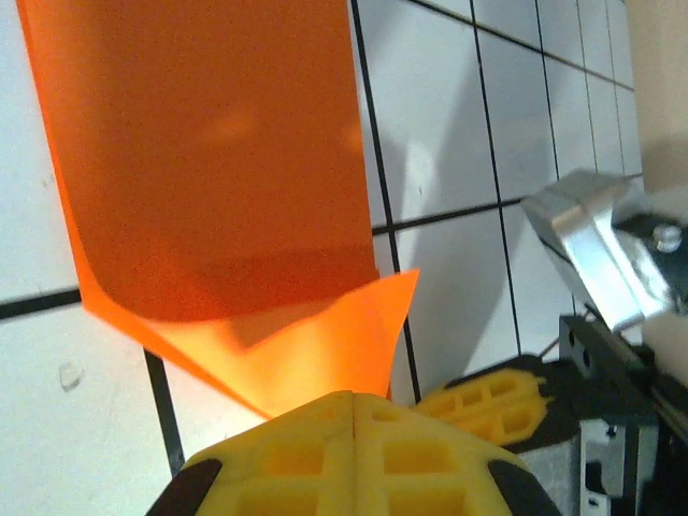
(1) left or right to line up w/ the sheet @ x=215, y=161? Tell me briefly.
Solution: Left, no doubt.
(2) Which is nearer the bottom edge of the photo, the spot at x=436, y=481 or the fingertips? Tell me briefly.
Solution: The spot at x=436, y=481 is nearer the bottom of the photo than the fingertips.
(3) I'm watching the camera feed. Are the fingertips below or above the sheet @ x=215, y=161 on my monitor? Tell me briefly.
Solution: In the picture, the fingertips are below the sheet @ x=215, y=161.
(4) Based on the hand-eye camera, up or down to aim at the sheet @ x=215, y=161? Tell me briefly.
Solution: Up, toward the sheet @ x=215, y=161.
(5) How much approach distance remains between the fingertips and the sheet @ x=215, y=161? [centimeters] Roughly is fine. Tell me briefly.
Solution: 5 centimetres along the approach axis.
